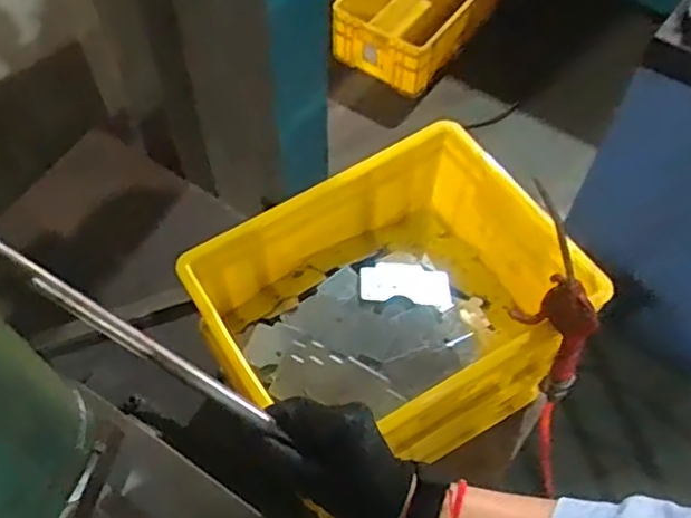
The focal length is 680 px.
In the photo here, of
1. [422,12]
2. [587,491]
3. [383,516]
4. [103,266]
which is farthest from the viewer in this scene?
[422,12]

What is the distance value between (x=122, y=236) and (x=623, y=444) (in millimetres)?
1355

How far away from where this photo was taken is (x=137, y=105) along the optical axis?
151.5 cm

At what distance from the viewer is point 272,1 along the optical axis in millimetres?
1040

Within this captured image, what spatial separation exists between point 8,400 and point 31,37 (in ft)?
4.138

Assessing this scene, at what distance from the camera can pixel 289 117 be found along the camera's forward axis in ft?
4.076

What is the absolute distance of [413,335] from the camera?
0.711 meters

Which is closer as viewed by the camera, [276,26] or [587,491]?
[276,26]

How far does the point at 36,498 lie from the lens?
8.69 inches

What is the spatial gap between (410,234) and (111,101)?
0.974 metres

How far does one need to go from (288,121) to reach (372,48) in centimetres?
96.2

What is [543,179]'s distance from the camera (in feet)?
7.304

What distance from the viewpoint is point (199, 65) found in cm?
134.2

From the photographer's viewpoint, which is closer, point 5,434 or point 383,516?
point 5,434

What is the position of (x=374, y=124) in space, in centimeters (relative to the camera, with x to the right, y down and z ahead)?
(8.5, -41.7, 229.7)

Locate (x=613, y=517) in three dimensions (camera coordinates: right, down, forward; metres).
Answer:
(0.171, 0.167, 0.431)

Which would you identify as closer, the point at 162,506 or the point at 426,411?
the point at 162,506

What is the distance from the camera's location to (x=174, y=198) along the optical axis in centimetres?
98.9

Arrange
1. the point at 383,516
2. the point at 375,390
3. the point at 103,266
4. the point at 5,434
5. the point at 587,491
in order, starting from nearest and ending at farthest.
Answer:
the point at 5,434 < the point at 383,516 < the point at 375,390 < the point at 103,266 < the point at 587,491

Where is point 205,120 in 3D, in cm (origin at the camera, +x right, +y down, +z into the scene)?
(-29.1, -27.8, 143.9)

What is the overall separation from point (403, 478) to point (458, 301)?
325 mm

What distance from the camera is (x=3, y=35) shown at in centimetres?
124.4

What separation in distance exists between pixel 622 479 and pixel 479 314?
102.9 centimetres
